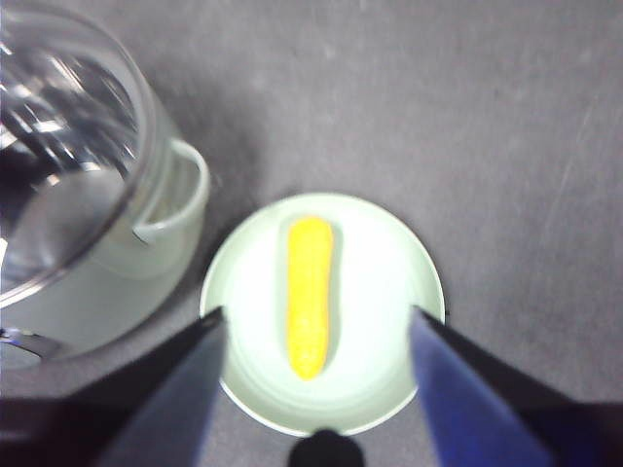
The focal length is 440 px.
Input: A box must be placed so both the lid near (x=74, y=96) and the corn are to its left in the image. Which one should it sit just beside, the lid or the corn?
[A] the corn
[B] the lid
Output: [A] the corn
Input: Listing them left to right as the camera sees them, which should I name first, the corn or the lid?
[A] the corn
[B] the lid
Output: [B] the lid
